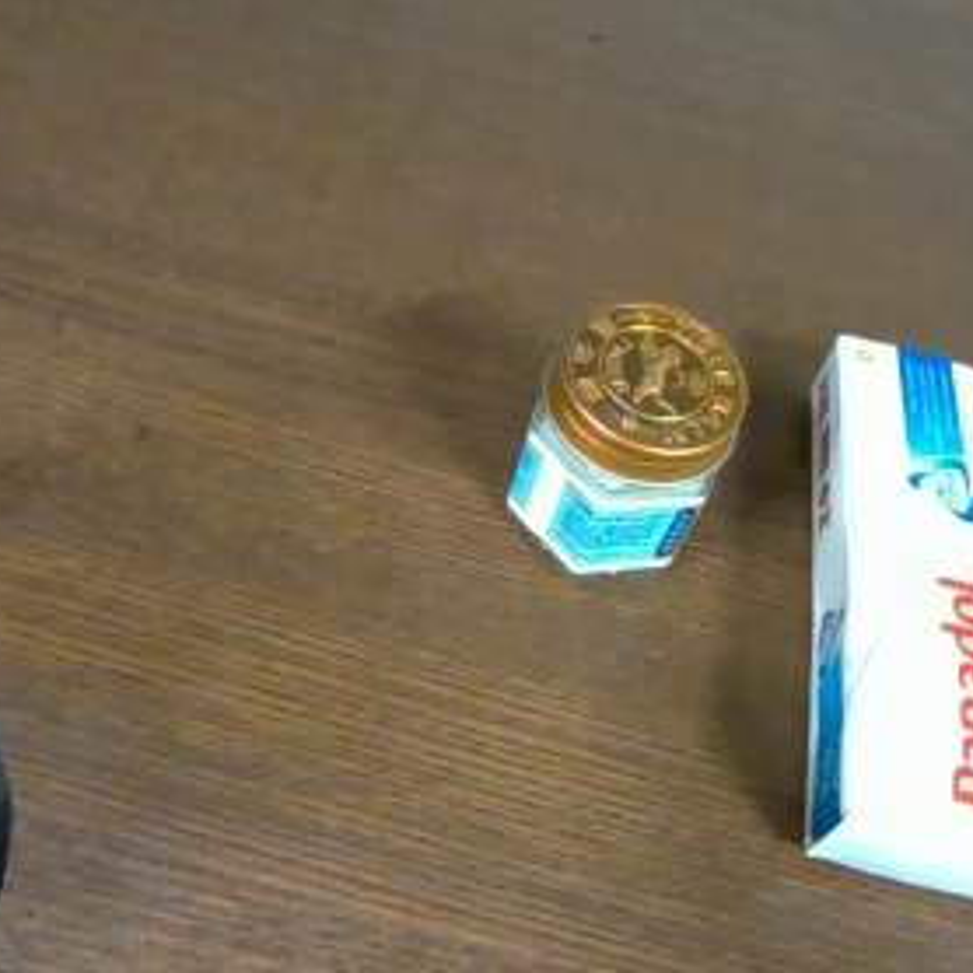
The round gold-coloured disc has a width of 37 mm.
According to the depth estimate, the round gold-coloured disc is 224 mm from the camera.
